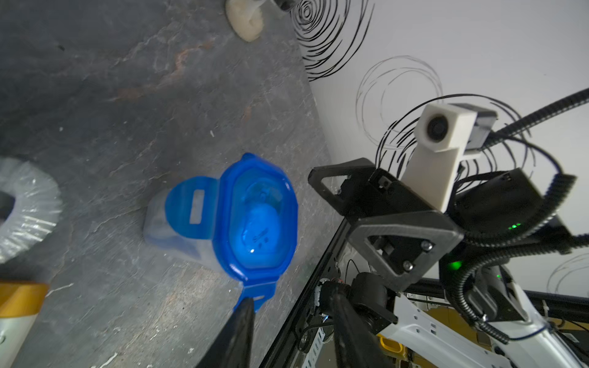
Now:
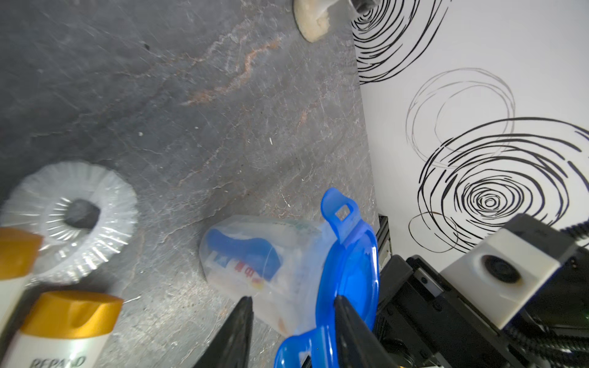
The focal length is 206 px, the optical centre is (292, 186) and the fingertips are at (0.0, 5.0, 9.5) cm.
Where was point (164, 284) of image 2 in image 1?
[100, 272]
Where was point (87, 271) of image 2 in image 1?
[5, 258]
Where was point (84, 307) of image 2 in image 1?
[1, 289]
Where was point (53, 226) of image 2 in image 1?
out of view
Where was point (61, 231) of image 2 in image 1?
out of view
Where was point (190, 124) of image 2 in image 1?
[117, 119]
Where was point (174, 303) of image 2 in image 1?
[113, 289]
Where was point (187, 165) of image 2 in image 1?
[117, 157]
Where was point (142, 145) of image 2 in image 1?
[63, 139]
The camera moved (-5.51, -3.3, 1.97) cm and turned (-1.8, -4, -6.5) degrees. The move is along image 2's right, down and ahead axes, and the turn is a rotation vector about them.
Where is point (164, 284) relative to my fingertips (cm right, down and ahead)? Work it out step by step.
Match in image 1: (100, 272)
Lens distortion: small
Corrected for the turn = (100, 272) rotated by (1.8, 4, 6.5) degrees = (120, 240)
Parallax in x = 120 − 164 = -44 px
Pixels from centre = 120 − 292 = -172 px
Depth = (focal length × move right − pixels from centre × move ahead) / parallax = (206 × (-5.51) − (-172) × 1.97) / (-44) = (-1135.06 − (-338.84)) / (-44) = -796.22 / (-44) = 18.1 cm
Right of the camera ≈ -11.2 cm
Down from the camera ≈ 8.2 cm
Offset = (right, down, depth) − fingertips = (-11.2, 8.2, 18.1) − (0.0, 5.0, 9.5) = (-11.2, 3.2, 8.6) cm
Between the fingers? no
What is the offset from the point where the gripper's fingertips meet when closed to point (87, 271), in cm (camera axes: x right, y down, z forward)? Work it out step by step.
Match in image 1: (5, 258)
Lens distortion: small
Corrected for the turn = (5, 258) rotated by (1.8, 4, 6.5) degrees = (40, 216)
Parallax in y = 216 − 271 = -55 px
Pixels from centre = 216 − 186 = 30 px
Depth = (focal length × move down − pixels from centre × move ahead) / parallax = (206 × (-3.3) − 30 × 1.97) / (-55) = (-679.8 − 59.1) / (-55) = -738.9 / (-55) = 13.4 cm
Right of the camera ≈ -13.4 cm
Down from the camera ≈ 5.2 cm
Offset = (right, down, depth) − fingertips = (-13.4, 5.2, 13.4) − (0.0, 5.0, 9.5) = (-13.4, 0.2, 3.9) cm
Between the fingers? no
